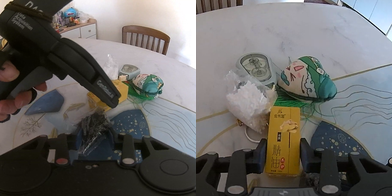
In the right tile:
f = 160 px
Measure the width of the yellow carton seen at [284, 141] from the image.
29 mm
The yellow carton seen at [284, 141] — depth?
140 mm
